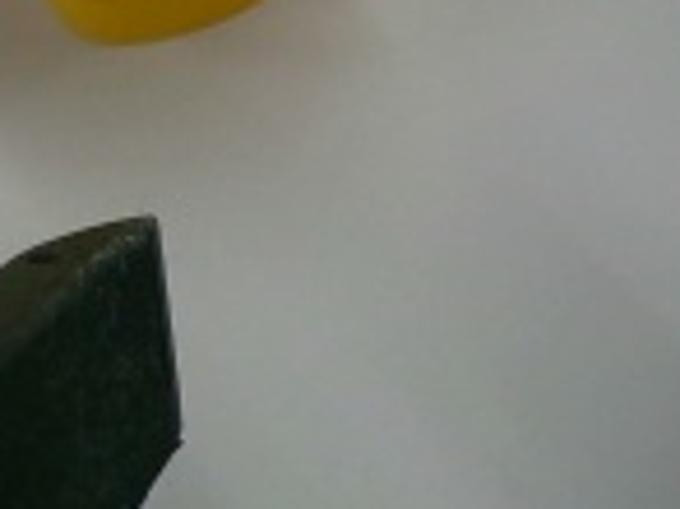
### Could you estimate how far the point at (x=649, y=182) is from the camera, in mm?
170

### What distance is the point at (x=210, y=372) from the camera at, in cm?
17.2

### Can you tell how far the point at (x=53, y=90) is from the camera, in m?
0.206

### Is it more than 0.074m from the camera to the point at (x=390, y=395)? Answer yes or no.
yes

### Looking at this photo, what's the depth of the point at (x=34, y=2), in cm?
21.8

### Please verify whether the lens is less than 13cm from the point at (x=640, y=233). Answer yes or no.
no

